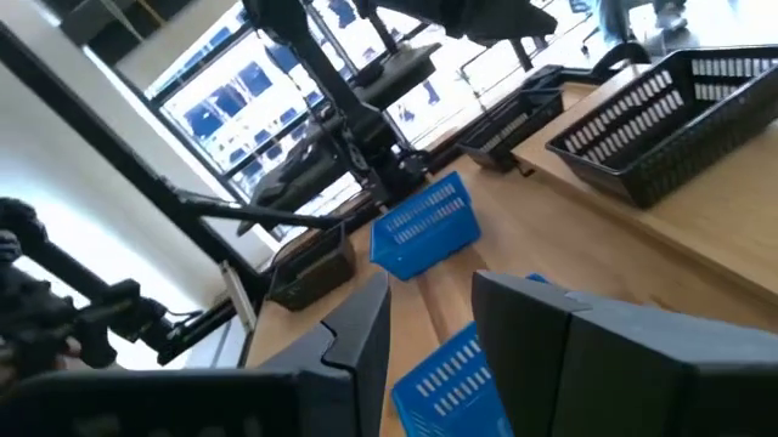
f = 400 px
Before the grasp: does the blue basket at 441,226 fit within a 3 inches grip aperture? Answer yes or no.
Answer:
No
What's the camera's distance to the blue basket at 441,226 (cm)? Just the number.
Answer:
49.5
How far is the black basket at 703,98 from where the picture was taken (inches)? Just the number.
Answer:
14.2
